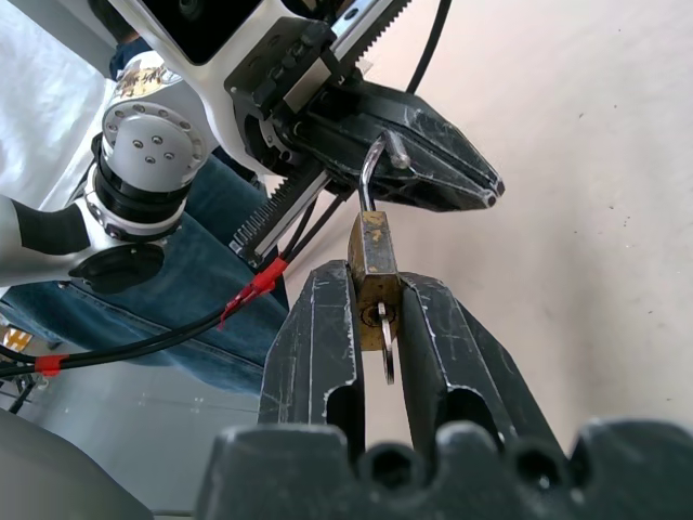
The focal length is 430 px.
**Question:** Please determine how far apart point (560,176) and point (237,36) are. Measure in m.
**Answer:** 0.167 meters.

**Question:** Please determine how far apart point (223,118) and point (272,76) are. Measure in m.
**Answer:** 0.032 meters.

**Question:** Please determine how far apart point (546,348) and point (481,410) are. Measure in m.
**Answer:** 0.133 meters.

**Question:** Camera distance of point (223,118) (m)?
**Answer:** 0.154 meters.

